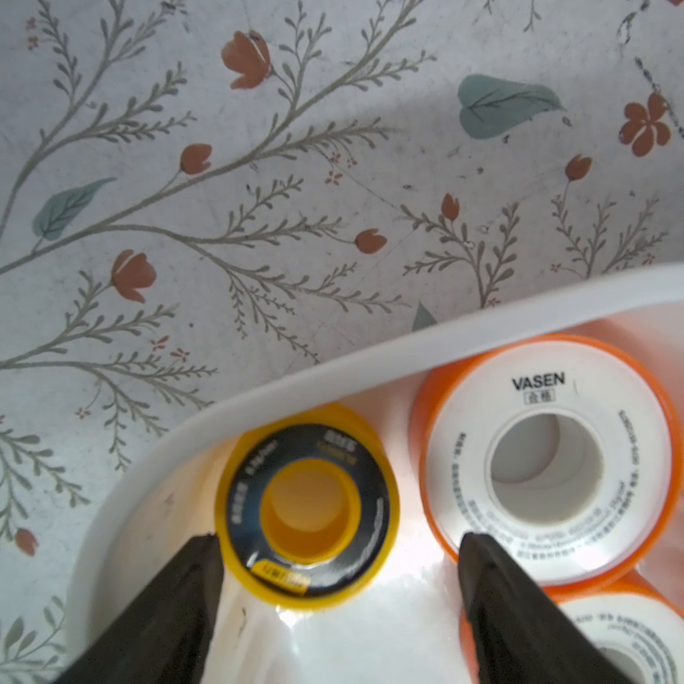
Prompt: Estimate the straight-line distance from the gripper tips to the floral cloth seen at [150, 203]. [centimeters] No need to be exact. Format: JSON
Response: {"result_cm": 11}

